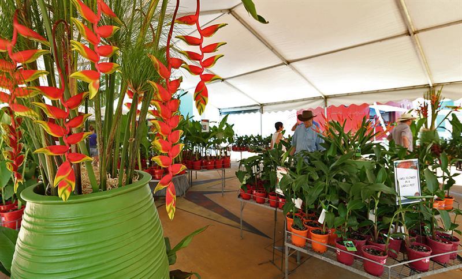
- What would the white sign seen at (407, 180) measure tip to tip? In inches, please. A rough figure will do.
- 12 in.
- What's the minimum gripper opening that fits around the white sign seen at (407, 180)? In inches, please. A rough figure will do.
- 7 in.
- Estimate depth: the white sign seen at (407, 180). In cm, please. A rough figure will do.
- 196 cm.
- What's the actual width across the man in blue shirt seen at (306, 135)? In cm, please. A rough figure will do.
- 45 cm.
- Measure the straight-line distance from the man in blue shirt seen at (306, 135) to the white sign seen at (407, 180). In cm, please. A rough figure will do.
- 205 cm.
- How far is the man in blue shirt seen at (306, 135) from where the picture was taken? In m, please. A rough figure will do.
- 3.97 m.
